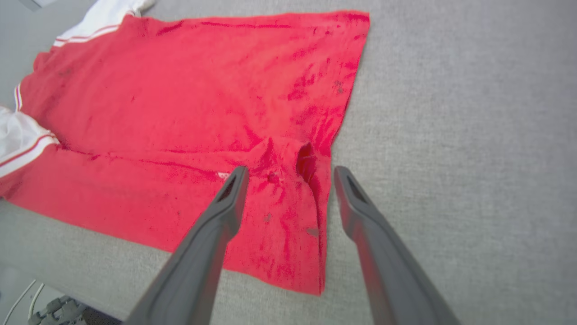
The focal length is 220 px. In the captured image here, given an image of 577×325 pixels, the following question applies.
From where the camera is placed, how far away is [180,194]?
17.6 cm

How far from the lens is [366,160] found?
6.28 inches

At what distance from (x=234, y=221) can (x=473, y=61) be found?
0.213 m

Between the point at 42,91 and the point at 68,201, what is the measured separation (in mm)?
178

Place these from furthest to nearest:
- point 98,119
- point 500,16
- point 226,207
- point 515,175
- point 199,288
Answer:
point 98,119 > point 500,16 > point 515,175 > point 226,207 > point 199,288

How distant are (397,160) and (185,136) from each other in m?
0.173

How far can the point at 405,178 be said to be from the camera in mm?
151

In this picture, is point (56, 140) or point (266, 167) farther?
point (56, 140)

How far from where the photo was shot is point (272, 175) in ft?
0.543

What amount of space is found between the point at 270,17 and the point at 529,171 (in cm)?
24.8

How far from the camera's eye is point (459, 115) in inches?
6.17

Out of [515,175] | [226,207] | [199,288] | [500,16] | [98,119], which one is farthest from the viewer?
[98,119]

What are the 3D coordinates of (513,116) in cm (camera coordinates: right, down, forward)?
(16.1, -3.0, 15.0)

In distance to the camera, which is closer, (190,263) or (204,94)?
(190,263)

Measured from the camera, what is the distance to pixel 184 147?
190 mm

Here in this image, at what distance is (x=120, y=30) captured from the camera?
278 mm

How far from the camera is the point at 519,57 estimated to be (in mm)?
163

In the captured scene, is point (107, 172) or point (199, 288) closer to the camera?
point (199, 288)

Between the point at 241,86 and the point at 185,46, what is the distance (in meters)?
0.095

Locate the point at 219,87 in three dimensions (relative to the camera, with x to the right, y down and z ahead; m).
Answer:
(-0.063, -0.066, 0.203)

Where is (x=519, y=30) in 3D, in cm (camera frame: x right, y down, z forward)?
(19.5, -10.7, 17.1)

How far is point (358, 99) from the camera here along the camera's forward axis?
17.5 centimetres

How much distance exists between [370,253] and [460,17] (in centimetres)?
23.1
